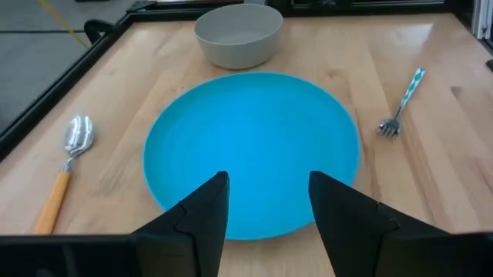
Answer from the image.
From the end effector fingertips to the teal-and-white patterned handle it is 39.3 cm.
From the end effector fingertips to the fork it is 27.4 cm.
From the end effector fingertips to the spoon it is 34.7 cm.
